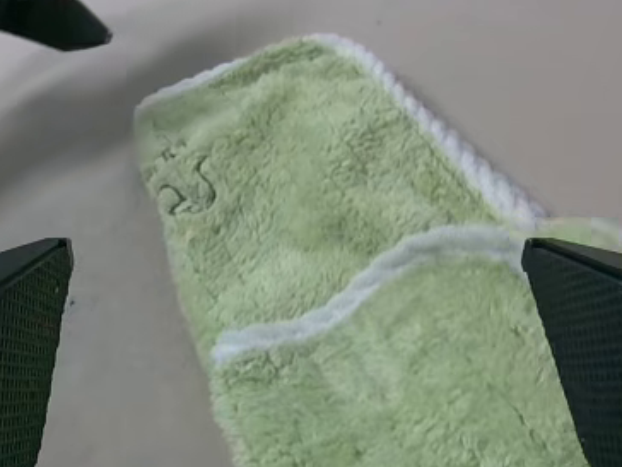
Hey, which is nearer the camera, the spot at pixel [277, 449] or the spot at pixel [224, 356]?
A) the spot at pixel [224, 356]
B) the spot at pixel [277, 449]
B
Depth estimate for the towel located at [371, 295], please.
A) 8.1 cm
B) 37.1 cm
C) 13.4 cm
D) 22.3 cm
D
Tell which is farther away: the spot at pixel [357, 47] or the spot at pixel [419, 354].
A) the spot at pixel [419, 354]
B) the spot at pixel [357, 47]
B
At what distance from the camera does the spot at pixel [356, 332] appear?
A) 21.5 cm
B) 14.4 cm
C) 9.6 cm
A
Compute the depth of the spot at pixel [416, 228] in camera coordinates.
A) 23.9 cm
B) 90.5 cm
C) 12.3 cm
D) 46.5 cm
A
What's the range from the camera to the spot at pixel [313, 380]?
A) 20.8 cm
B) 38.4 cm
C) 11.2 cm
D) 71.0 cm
A
